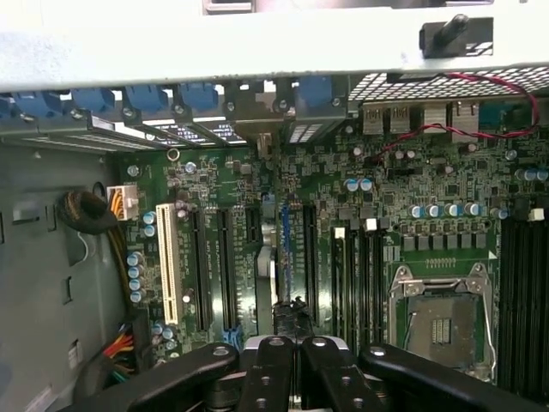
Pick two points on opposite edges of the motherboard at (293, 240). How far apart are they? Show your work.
Real span ≈ 27.6 cm
Edges: (126, 231), (501, 252)
Span in pixels = sqrt((501 - 126)^2 + (252 - 231)^2) = 376 px
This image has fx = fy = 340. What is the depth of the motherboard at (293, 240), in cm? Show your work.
Depth = focal length * real span / span in pixels = 340 * 27.6 / 376 = 25.0 cm
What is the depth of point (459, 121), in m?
0.208
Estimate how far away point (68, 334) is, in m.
0.190
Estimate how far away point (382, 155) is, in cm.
23.5
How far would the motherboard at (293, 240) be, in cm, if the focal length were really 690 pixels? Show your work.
Depth = focal length * real span / span in pixels = 690 * 27.6 / 376 = 50.6 cm
